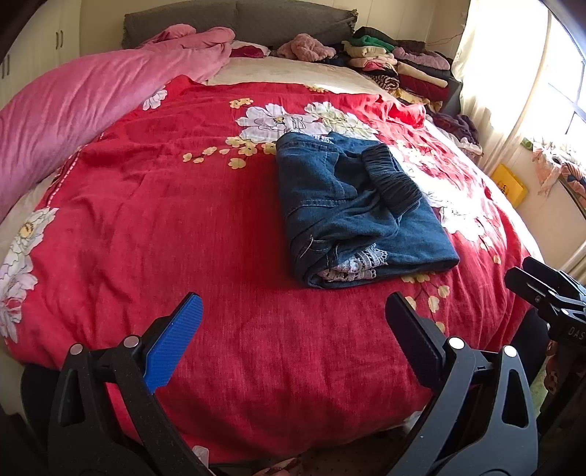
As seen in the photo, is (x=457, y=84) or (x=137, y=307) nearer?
(x=137, y=307)

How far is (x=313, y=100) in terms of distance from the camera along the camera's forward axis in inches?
17.61

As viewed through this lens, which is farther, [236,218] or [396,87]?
[396,87]

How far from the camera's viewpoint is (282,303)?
0.567 feet

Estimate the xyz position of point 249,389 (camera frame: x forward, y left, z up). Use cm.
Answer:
(13.2, 3.1, -11.1)

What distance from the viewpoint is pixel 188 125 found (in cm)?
31.4

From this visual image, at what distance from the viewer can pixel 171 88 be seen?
0.453 meters

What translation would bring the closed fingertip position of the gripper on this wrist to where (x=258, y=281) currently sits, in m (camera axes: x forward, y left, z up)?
(0.050, 0.028, -0.004)

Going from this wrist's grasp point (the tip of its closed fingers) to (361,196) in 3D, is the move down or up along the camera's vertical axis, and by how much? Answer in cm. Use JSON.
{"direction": "up", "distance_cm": 6.6}

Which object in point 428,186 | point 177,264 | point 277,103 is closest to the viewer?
point 177,264

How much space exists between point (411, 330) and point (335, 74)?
1375mm

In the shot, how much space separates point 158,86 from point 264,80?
0.406 m

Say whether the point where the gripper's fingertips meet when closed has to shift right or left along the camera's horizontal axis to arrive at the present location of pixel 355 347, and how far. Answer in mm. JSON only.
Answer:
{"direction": "right", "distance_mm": 51}

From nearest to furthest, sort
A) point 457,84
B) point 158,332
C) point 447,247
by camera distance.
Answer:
point 158,332 < point 447,247 < point 457,84

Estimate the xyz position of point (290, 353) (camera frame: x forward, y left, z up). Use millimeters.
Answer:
(151, 2, -89)

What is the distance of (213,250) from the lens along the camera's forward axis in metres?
0.190

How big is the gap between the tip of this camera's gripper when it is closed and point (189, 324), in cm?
6.2

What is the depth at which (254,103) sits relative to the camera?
375 mm

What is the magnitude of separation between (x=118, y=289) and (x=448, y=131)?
1.860 meters

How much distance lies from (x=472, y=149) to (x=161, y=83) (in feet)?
5.807

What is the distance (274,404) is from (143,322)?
119 millimetres

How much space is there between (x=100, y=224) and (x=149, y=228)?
67mm

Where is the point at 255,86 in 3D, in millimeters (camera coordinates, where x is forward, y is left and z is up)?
(485, 94, 377)

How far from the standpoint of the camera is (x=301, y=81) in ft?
2.446

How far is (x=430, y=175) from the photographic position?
34.9 centimetres

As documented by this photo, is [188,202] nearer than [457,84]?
Yes

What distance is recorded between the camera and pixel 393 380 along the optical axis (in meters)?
0.148
